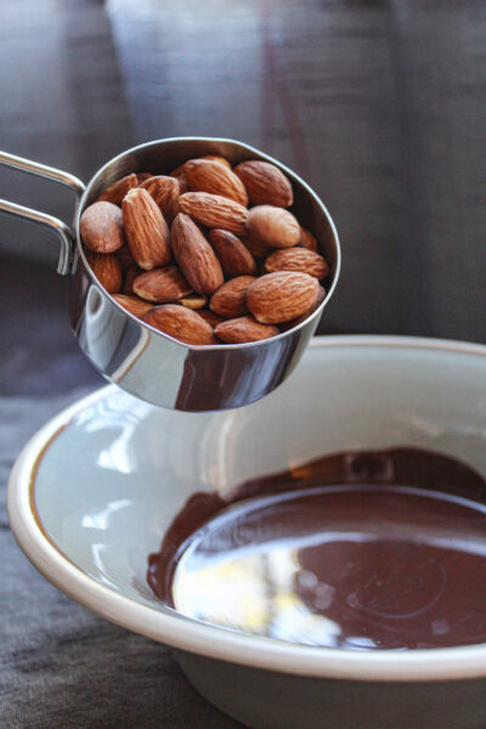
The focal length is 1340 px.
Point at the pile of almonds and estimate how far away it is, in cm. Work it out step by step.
Position in the image: (207, 250)
Opposite edges: (80, 224), (323, 277)
Span in pixels = sqrt((323 - 80)^2 + (277 - 224)^2) = 249 px
Physical span: about 6.9 cm
Depth = focal length * physical span / span in pixels = 1340 * 6.9 / 249 = 37.1 cm
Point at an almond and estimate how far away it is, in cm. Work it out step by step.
Position in the image: (196, 255)
Opposite edges: (177, 215), (212, 293)
Span in pixels = sqrt((212 - 177)^2 + (293 - 215)^2) = 85 px
Physical span: about 2.3 cm
Depth = focal length * physical span / span in pixels = 1340 * 2.3 / 85 = 36.3 cm
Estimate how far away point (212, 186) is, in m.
0.38
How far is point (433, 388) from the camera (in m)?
0.43
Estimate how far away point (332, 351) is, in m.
0.44
